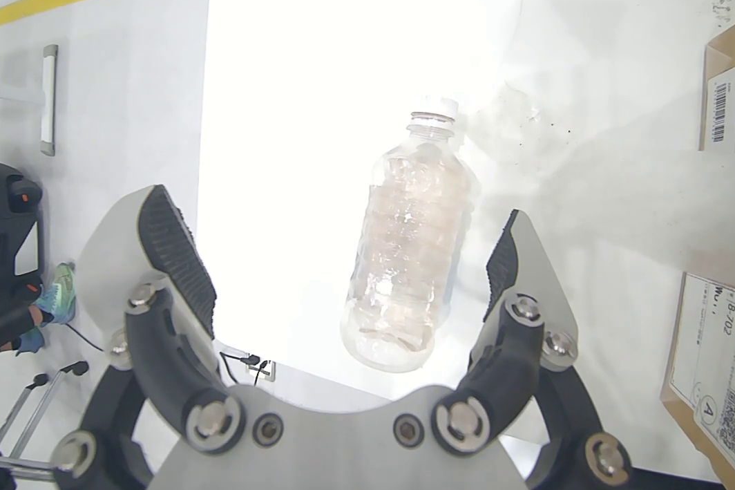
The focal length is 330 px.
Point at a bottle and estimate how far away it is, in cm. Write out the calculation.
Pixel: (419, 187)
Opposite edges: (382, 370), (438, 100)
Span in pixels = sqrt((438 - 382)^2 + (370 - 100)^2) = 276 px
Real span: about 18.0 cm
Depth = focal length * real span / span in pixels = 330 * 18.0 / 276 = 21.5 cm
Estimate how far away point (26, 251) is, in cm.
136.2
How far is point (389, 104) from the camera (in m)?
0.26
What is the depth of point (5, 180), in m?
1.30
